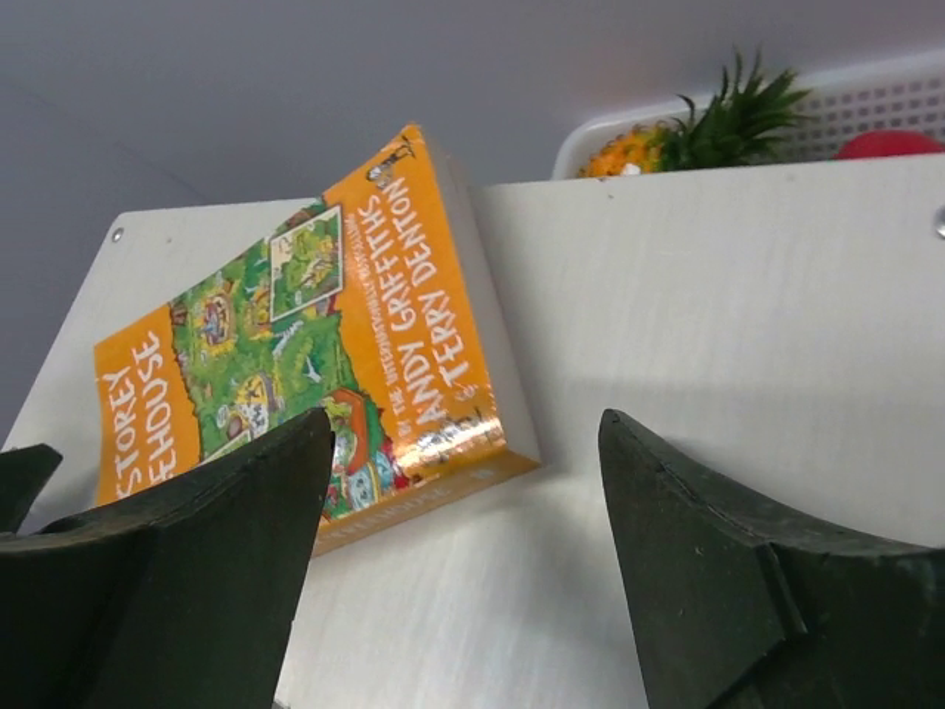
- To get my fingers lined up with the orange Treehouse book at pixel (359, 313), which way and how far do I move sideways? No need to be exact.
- left by 0.04 m
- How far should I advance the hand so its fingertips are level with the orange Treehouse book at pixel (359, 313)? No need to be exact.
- 0.06 m
